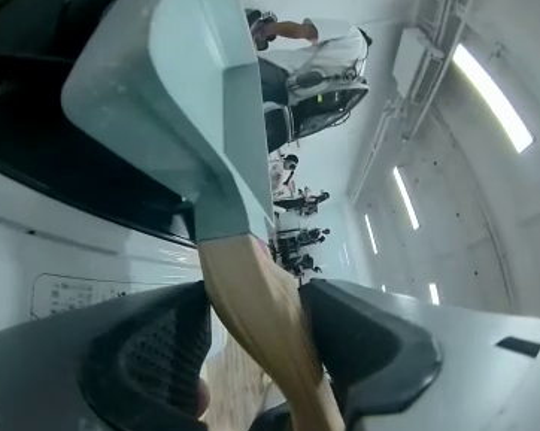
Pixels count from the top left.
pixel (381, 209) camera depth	618.9 centimetres
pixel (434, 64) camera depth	209.4 centimetres
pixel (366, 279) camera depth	582.5 centimetres
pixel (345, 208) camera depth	622.8 centimetres
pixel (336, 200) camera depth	626.9 centimetres
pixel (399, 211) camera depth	542.0 centimetres
